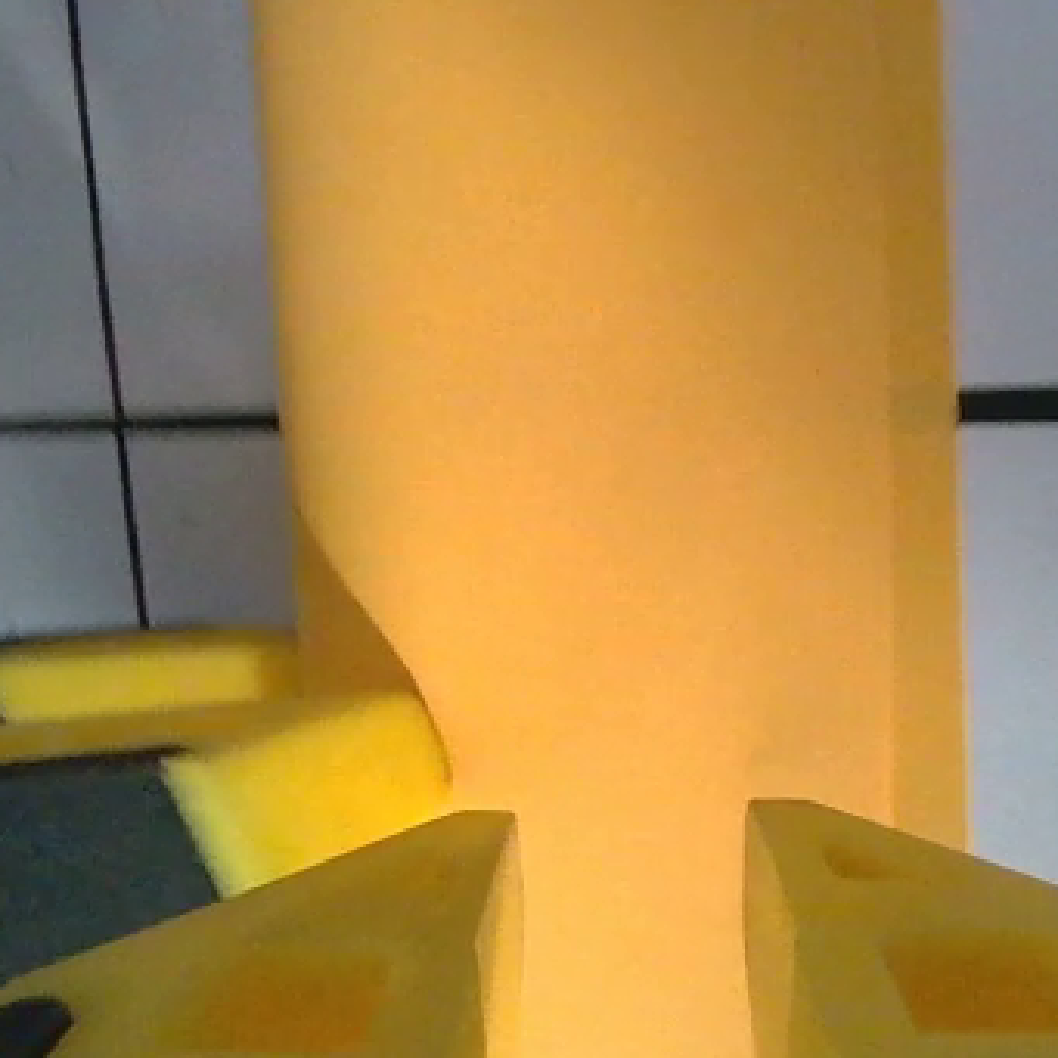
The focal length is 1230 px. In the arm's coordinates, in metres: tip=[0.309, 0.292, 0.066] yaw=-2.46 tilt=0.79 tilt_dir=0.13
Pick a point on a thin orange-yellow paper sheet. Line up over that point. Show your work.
Thin orange-yellow paper sheet: at (606, 159)
Going straight down, the gripper lands at: (950, 694)
Offset right in the image ≈ -0.041 m
Offset up in the image ≈ 0.062 m
Image right, in the arm's axes = (cos(yaw), sin(yaw)) = (cos(-2.46), sin(-2.46)) = (-0.777, -0.630)
Image up, in the arm's axes = (-sin(yaw), cos(yaw)) = (0.630, -0.777)
Move = offset right × image right + offset up × image up = -0.041 × (-0.777, -0.630) + 0.062 × (0.630, -0.777) = (0.071, -0.022) m
Goal = tip + move = (0.309, 0.292) + (0.071, -0.022) = (0.380, 0.270) m
Length of the move = √(0.071² + (-0.022)²) = 0.074 m
Lined up before the move (within 0.02 m)? 0.074 ≥ 0.02, so no
